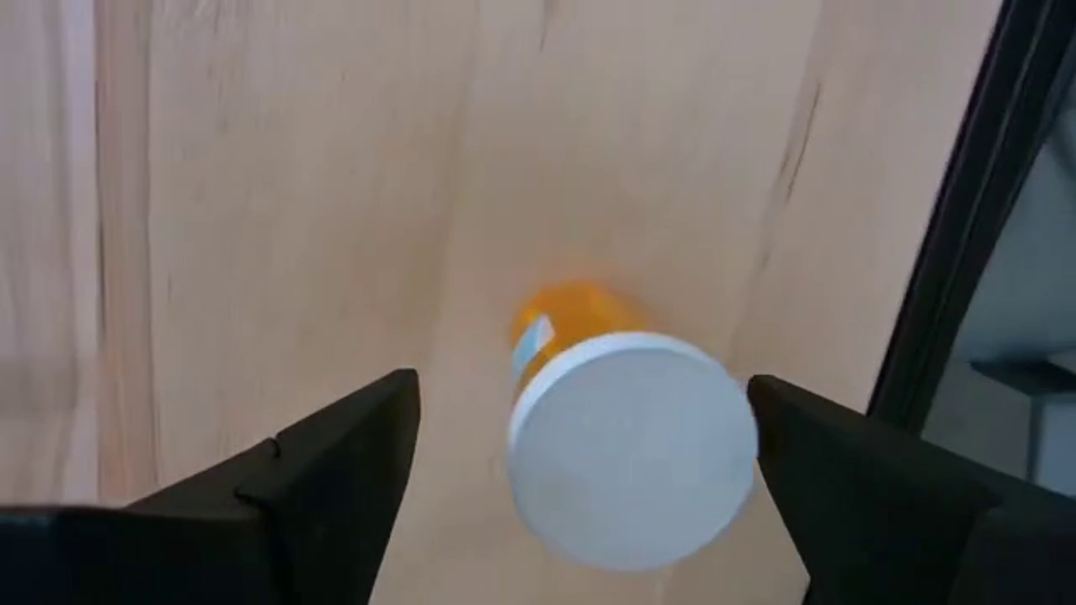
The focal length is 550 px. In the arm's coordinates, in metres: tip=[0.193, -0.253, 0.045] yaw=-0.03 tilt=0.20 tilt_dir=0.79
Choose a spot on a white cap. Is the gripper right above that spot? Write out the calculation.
White cap: pixel (632, 434)
Going straight down, the gripper lands at: (592, 402)
Gap right in the picture ≈ 0.005 m
Gap up in the picture ≈ -0.002 m
Picture right, in the arm's axes = (cos(yaw), sin(yaw)) = (cos(-0.03), sin(-0.03)) = (1.000, -0.030)
Picture up, in the arm's axes = (-sin(yaw), cos(yaw)) = (0.030, 1.000)
Move = gap right × picture right + gap up × picture up = 0.005 × (1.000, -0.030) + (-0.002) × (0.030, 1.000) = (0.005, -0.002) m
Goal = tip + move = (0.193, -0.253) + (0.005, -0.002) = (0.198, -0.255) m
Length of the move = √(0.005² + (-0.002)²) = 0.005 m
Lined up (within 0.02 m)? 0.005 < 0.02, so yes
